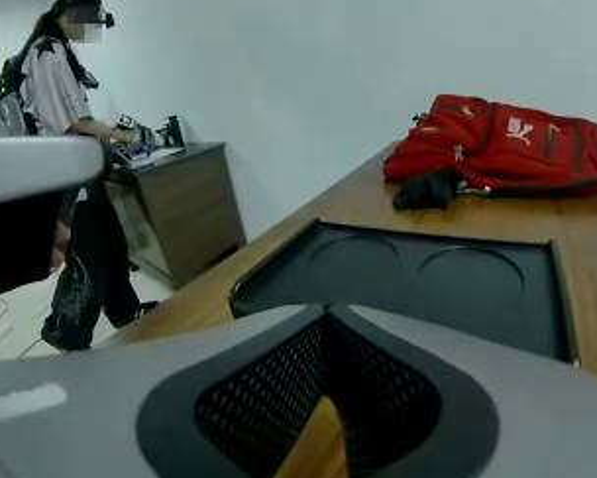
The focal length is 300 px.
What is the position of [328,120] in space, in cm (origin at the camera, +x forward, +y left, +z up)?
(101.1, -10.7, 42.5)

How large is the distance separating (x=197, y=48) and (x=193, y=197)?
29.28 inches

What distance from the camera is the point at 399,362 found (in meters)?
0.079

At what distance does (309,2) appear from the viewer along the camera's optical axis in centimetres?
81.0

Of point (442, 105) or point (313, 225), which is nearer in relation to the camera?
point (313, 225)

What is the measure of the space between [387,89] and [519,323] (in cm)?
85.0

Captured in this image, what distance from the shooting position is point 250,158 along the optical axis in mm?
1376

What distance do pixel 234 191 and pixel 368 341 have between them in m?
1.562

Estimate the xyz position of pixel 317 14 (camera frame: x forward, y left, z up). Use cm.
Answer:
(81.7, -4.9, 74.9)

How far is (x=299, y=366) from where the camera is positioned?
0.326 ft

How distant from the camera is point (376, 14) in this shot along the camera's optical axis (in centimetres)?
70.9

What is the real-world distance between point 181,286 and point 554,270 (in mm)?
1528

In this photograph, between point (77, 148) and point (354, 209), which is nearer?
point (77, 148)

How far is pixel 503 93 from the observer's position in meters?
0.621

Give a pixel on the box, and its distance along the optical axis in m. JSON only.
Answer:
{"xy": [417, 282], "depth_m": 0.223}

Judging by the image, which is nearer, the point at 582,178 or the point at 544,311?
the point at 544,311

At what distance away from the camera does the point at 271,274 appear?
0.273 meters

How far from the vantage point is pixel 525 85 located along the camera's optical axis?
0.575 m
